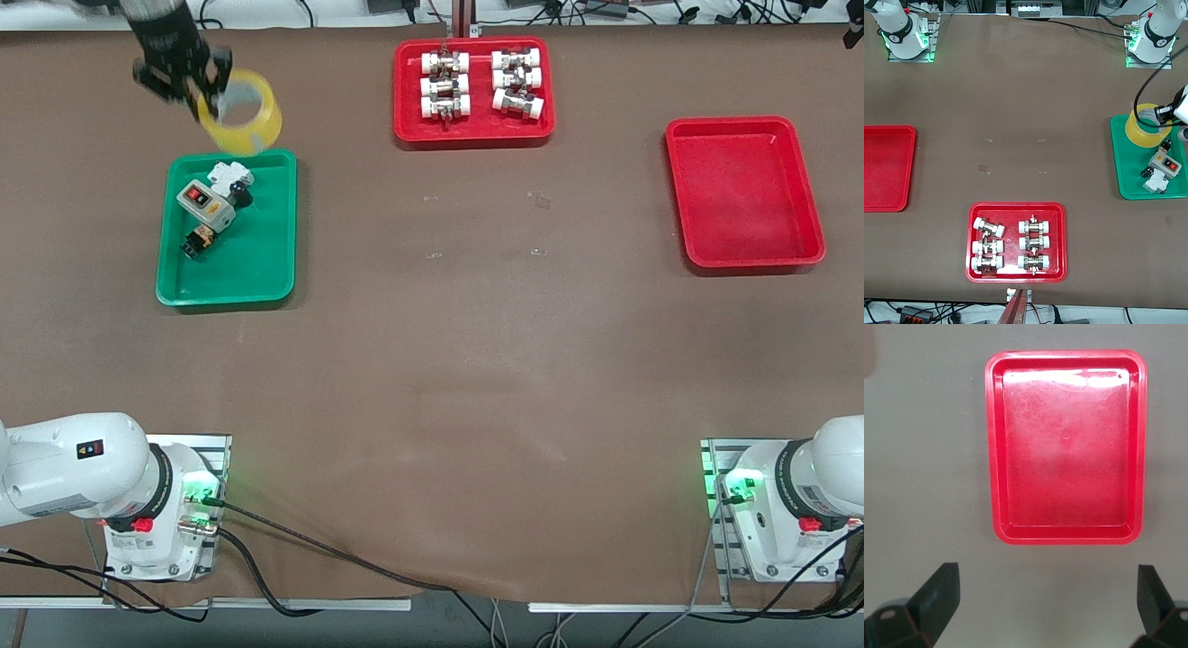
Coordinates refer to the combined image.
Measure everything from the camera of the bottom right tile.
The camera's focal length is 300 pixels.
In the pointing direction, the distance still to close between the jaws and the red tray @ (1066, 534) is 14.7 inches.
